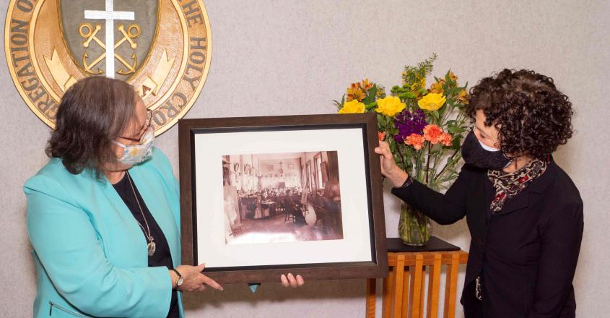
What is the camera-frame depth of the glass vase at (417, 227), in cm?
231.1
